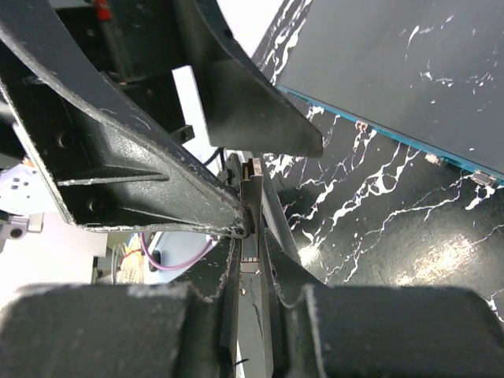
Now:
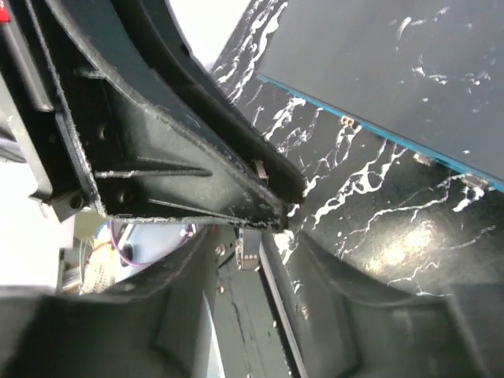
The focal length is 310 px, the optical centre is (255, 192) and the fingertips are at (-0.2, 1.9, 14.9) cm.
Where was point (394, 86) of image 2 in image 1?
[404, 90]
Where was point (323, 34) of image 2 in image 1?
[338, 45]
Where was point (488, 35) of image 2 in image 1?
[491, 39]
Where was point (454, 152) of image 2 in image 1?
[460, 150]
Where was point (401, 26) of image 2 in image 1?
[410, 35]
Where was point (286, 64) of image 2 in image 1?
[304, 75]
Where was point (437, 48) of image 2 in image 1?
[443, 53]
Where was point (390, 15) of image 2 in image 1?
[401, 25]
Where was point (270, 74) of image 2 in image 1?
[290, 85]
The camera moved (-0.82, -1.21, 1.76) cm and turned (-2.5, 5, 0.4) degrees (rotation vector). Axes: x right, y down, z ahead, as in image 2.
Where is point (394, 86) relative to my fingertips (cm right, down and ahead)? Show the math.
In image 1: (404, 90)
Lens distortion: small
Corrected for the turn = (404, 90) rotated by (2.5, -5, -0.4) degrees = (373, 78)
Parallax in x = 373 - 394 = -21 px
Pixels from centre = 373 - 255 = 118 px
Depth = (focal length · move right - pixels from centre · move ahead) / parallax = (310 · (-0.82) - 118 · 1.76) / (-21) = (-254.2 - 207.68) / (-21) = -461.88 / (-21) = 22.0 cm
Right of the camera ≈ 10.0 cm
Down from the camera ≈ -7.6 cm
Offset = (right, down, depth) - fingertips = (10.0, -7.6, 22.0) - (-0.2, 1.9, 14.9) = (10.2, -9.5, 7.1) cm
Between the fingers? no
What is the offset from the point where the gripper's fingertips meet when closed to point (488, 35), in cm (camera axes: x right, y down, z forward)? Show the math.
In image 1: (491, 39)
Lens distortion: small
Corrected for the turn = (491, 39) rotated by (2.5, -5, -0.4) degrees = (454, 30)
Parallax in x = 454 - 488 = -34 px
Pixels from centre = 454 - 255 = 199 px
Depth = (focal length · move right - pixels from centre · move ahead) / parallax = (310 · (-0.82) - 199 · 1.76) / (-34) = (-254.2 - 350.24) / (-34) = -604.44 / (-34) = 17.8 cm
Right of the camera ≈ 13.6 cm
Down from the camera ≈ -9.2 cm
Offset = (right, down, depth) - fingertips = (13.6, -9.2, 17.8) - (-0.2, 1.9, 14.9) = (13.8, -11.1, 2.9) cm
Between the fingers? no
